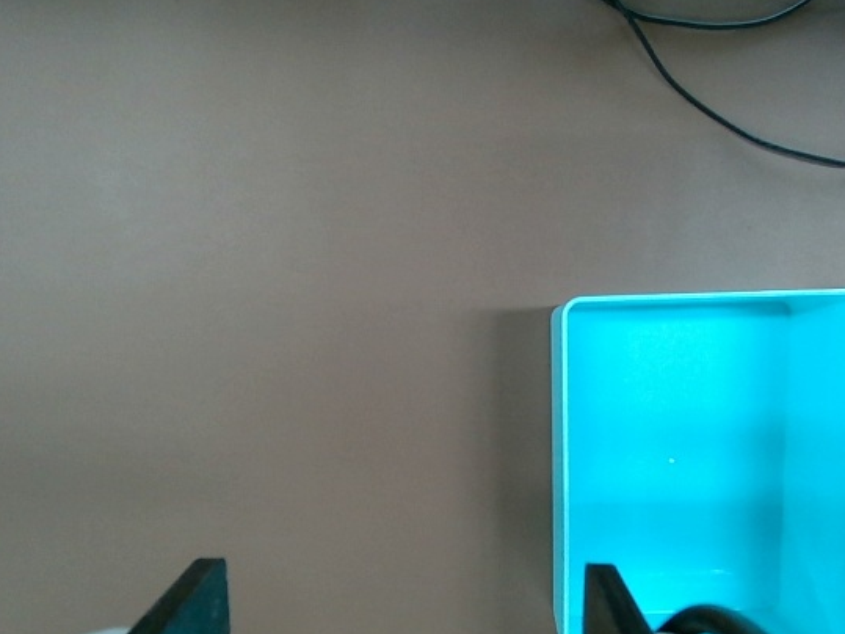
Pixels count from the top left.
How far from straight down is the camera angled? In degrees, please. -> 3°.
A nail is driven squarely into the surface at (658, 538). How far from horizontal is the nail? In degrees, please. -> 89°.
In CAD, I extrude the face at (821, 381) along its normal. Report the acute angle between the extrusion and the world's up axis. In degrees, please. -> 86°.
